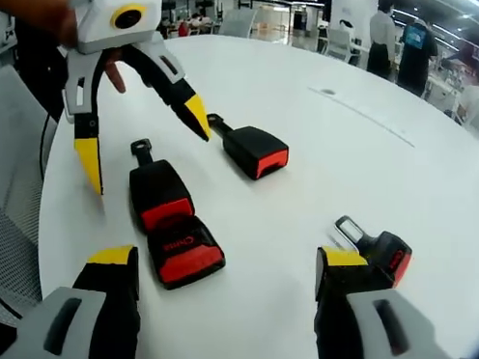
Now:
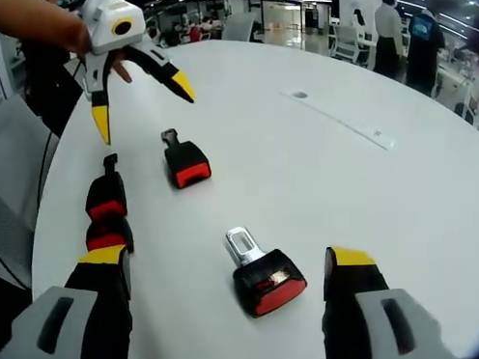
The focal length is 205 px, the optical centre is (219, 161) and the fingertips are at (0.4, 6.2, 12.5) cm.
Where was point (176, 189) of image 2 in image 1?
[250, 180]
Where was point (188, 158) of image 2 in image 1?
[267, 144]
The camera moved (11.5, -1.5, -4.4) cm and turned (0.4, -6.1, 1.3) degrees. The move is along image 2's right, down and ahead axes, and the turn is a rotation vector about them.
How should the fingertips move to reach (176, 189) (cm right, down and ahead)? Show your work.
Match in image 1: (250, 180)
Lens distortion: small
Corrected for the turn = (250, 180) rotated by (-0.4, 6.1, -1.3) degrees = (273, 181)
Disparity in x = 273 - 176 = 97 px
Pixels from centre = 273 - 219 = 54 px
Depth = (focal length · move right - pixels from centre · move ahead) / disparity = (205 · 11.5 - 54 · (-4.4)) / 97 = (2357.5 - (-237.6)) / 97 = 2595.1 / 97 = 26.8 cm
Right of the camera ≈ -5.7 cm
Down from the camera ≈ 3.8 cm
From the fingertips = (right, down, depth) - fingertips = (-5.7, 3.8, 26.8) - (0.4, 6.2, 12.5) = (-6.1, -2.4, 14.3) cm
If I closed now, would that point be between the fingertips? no
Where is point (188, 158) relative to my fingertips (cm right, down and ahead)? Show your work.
Match in image 1: (267, 144)
Lens distortion: small
Corrected for the turn = (267, 144) rotated by (-0.4, 6.1, -1.3) degrees = (290, 144)
Disparity in x = 290 - 188 = 102 px
Pixels from centre = 290 - 219 = 71 px
Depth = (focal length · move right - pixels from centre · move ahead) / disparity = (205 · 11.5 - 71 · (-4.4)) / 102 = (2357.5 - (-312.4)) / 102 = 2669.9 / 102 = 26.2 cm
Right of the camera = (x - centre x) · depth / focal length = (188 - 219) · 26.2 / 205 = -4.0 cm
Down from the camera = (y - centre y) · depth / focal length = (158 - 161) · 26.2 / 205 = -0.4 cm
From the fingertips = (right, down, depth) - fingertips = (-4.0, -0.4, 26.2) - (0.4, 6.2, 12.5) = (-4.4, -6.6, 13.7) cm
If I closed now, would that point be between the fingertips? no
